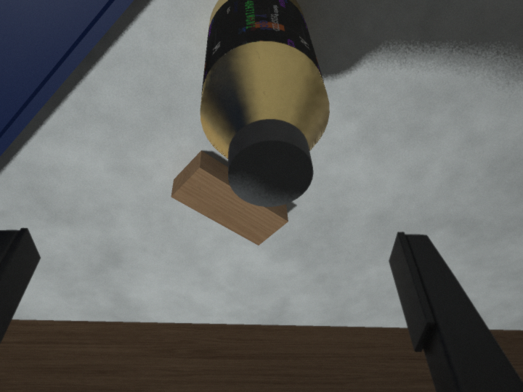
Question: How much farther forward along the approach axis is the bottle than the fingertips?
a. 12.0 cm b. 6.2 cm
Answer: b. 6.2 cm

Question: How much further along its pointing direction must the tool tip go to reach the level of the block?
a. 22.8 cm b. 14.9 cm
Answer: b. 14.9 cm

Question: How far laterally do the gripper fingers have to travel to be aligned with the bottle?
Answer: Right: 1.4 cm

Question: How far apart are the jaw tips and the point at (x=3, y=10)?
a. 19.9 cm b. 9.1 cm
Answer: a. 19.9 cm

